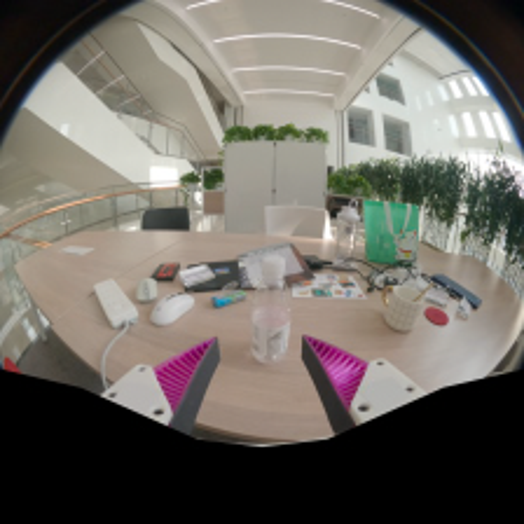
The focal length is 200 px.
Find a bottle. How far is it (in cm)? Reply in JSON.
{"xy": [270, 316], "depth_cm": 27.8}
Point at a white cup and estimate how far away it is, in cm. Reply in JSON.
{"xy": [403, 312], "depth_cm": 33.7}
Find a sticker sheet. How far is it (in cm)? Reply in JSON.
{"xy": [323, 284], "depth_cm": 57.7}
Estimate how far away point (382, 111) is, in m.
4.40
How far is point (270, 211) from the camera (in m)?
1.14
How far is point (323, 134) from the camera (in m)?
2.48
